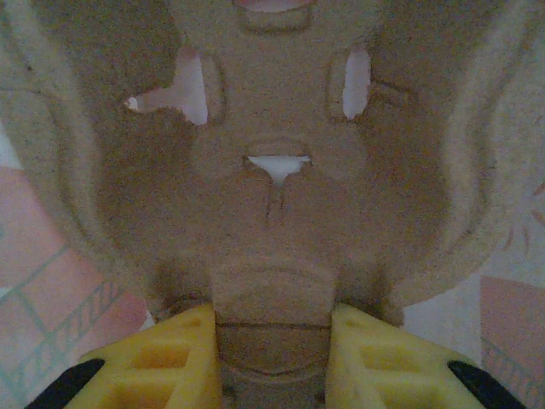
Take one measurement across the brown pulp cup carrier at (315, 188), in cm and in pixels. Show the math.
Physical span ≈ 9.7 cm
Edges: (36, 188), (523, 188)
Span in pixels = 523 − 36 = 487 px
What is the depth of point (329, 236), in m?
0.09
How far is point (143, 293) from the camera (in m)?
0.08
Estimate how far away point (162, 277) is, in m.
0.08
